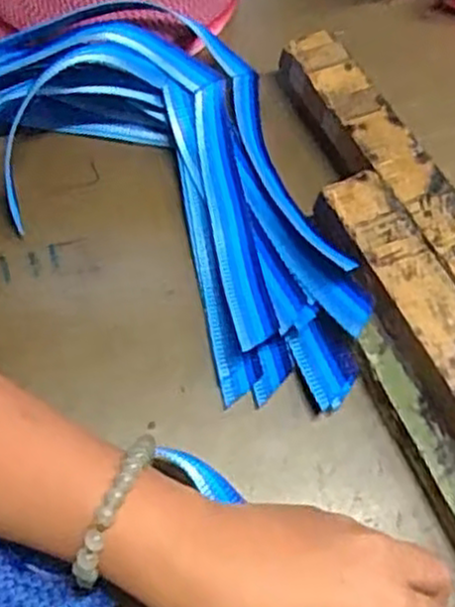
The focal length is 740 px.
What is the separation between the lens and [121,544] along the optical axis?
30.8 cm

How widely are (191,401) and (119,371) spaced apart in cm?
4.2

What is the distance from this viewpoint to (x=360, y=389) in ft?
1.416

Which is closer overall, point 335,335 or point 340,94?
point 335,335

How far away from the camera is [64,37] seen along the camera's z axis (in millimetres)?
451

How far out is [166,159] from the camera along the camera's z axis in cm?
48.3

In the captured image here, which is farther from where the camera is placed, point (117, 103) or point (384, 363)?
point (117, 103)

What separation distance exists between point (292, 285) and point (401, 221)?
72 millimetres

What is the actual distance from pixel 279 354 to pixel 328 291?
45 millimetres

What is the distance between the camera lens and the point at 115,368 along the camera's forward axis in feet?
1.357

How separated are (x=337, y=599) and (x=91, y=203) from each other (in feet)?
0.863

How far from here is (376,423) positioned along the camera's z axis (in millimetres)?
428

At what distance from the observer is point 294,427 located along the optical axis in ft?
1.361

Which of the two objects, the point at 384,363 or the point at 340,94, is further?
the point at 340,94

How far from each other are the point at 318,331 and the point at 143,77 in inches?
7.39

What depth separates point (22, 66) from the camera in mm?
452

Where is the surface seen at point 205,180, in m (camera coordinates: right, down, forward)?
(-0.014, -0.077, 0.454)

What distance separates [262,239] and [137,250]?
7.6cm

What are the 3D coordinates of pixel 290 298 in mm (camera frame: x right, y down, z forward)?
(34, -5, 425)

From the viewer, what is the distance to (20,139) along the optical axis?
477 millimetres

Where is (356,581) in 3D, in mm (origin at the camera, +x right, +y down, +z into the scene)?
(48, 105, 317)
